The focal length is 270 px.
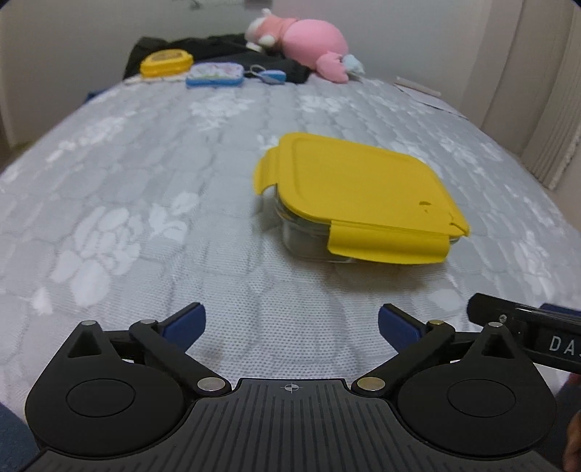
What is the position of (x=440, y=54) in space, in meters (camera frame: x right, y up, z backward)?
(0.759, 0.950, -0.988)

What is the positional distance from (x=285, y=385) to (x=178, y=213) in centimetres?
24.5

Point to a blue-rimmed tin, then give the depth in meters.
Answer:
(214,74), 0.580 meters

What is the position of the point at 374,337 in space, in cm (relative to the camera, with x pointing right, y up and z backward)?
(6.9, -8.0, -20.9)

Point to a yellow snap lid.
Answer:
[358, 194]

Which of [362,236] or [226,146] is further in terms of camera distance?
[226,146]

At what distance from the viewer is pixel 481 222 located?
36.4 centimetres

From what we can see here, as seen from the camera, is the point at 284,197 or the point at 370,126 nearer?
the point at 284,197

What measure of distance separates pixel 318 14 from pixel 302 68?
0.55 metres

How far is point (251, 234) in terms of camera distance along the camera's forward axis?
0.27 m

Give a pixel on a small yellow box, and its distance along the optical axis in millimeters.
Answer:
(165, 62), 599 millimeters

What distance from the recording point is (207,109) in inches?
18.69

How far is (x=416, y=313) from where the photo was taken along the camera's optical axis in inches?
8.98

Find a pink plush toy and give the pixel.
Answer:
[309,40]

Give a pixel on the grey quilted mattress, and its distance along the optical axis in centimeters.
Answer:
(145,203), 26.8 centimeters

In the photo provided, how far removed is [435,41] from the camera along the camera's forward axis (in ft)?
3.10

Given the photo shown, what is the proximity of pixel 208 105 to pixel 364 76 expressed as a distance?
35.46 inches

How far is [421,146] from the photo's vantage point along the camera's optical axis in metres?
0.53

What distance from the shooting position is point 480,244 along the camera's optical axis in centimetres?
32.2

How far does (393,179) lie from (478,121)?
4.893ft

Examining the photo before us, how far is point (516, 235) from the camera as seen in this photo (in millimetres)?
361

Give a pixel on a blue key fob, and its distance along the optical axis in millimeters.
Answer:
(271,76), 647 millimeters

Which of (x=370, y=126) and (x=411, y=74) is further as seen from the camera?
(x=411, y=74)
